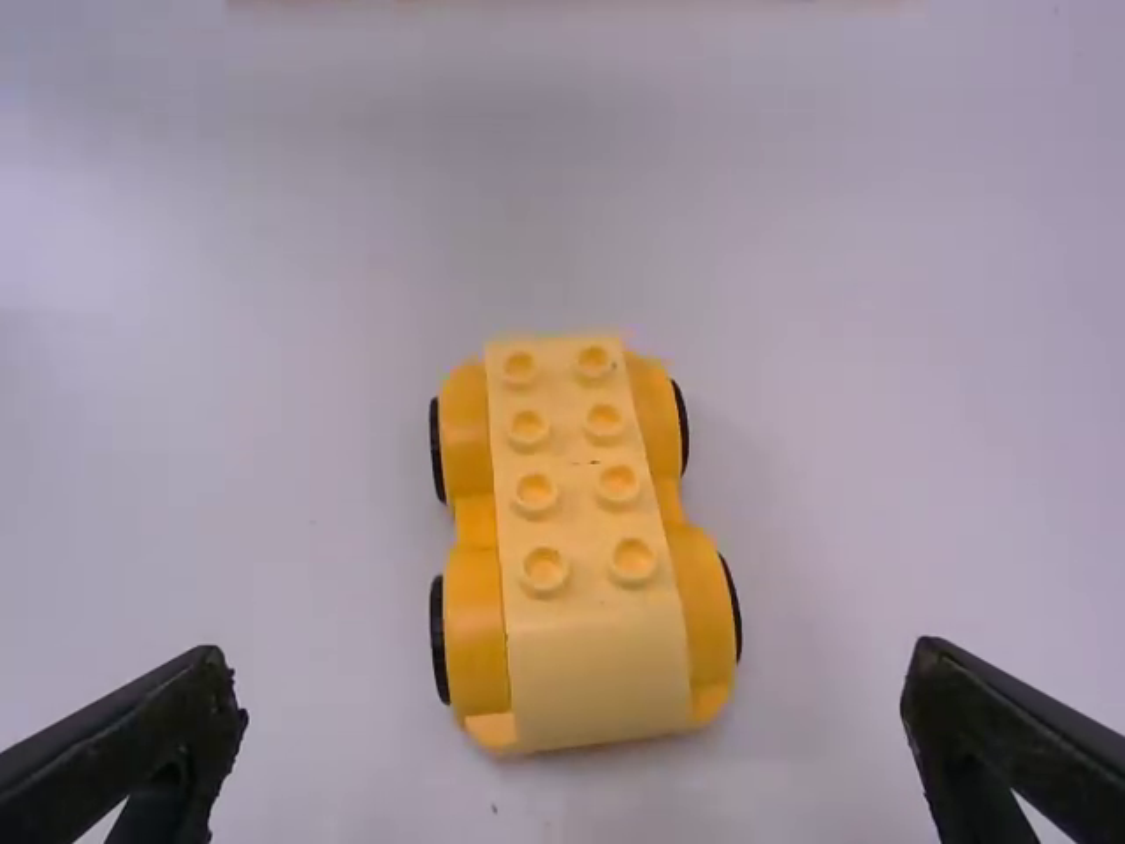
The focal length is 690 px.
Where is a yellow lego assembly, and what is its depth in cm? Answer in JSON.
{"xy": [587, 625], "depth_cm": 12.1}
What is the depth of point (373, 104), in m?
0.29
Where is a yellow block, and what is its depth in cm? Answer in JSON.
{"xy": [600, 663], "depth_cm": 12.0}
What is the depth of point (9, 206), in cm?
25.1
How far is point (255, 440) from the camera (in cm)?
19.1
